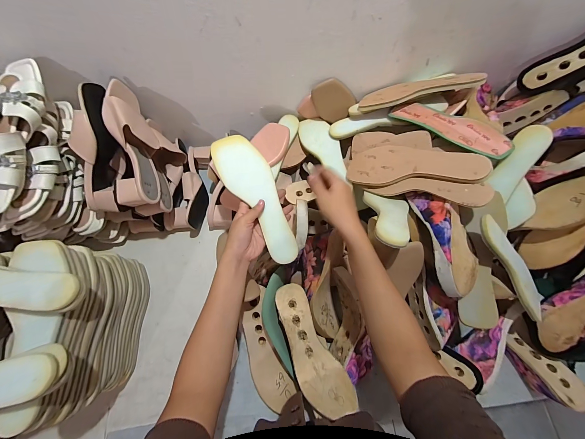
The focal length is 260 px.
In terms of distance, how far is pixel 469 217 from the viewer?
48.5 cm

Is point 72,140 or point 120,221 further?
point 120,221

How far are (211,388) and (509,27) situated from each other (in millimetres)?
824

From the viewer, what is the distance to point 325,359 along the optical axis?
1.554 ft

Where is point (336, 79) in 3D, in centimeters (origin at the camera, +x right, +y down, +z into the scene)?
(9.8, -30.9, 56.6)

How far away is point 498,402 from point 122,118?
3.156 ft

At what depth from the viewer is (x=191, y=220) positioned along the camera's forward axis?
63.2 centimetres

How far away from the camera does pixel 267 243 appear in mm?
450

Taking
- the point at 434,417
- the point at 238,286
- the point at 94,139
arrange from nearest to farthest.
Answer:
the point at 434,417
the point at 238,286
the point at 94,139

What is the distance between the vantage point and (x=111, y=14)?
0.42 m

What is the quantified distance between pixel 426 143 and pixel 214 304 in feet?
1.61

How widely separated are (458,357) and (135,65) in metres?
0.83

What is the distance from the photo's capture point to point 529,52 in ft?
1.81

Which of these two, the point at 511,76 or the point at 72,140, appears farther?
the point at 511,76

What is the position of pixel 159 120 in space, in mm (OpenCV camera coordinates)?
(-320, -239, 619)

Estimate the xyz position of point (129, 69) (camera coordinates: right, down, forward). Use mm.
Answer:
(-316, -291, 496)

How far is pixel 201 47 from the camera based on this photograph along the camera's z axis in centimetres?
47.5

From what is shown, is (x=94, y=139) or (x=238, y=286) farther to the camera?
(x=94, y=139)

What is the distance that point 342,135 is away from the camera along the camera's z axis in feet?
1.97

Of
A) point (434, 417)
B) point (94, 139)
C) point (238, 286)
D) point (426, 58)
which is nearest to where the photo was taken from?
point (434, 417)

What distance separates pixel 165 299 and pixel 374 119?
632 mm

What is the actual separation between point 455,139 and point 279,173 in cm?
36.8

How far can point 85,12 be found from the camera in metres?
0.42
